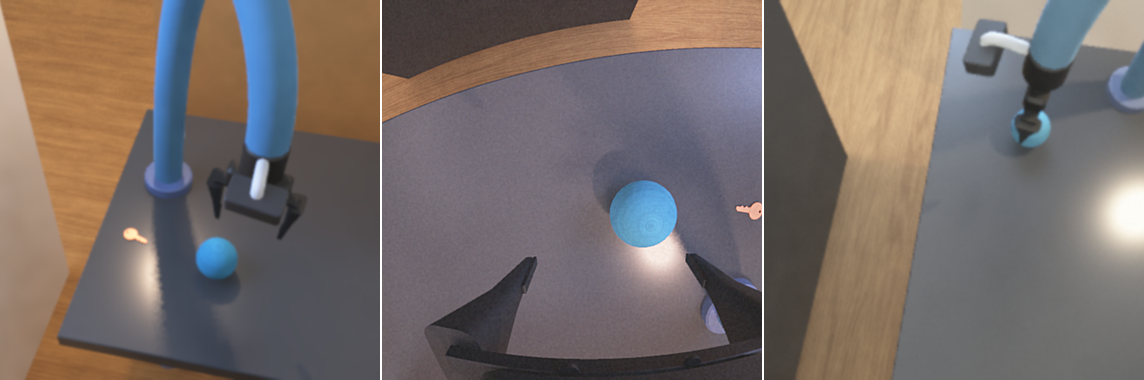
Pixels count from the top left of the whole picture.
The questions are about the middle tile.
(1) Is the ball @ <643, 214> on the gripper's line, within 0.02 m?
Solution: no
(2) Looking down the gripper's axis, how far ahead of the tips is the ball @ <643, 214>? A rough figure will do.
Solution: about 0.08 m
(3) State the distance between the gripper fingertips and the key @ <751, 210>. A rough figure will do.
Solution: about 0.24 m
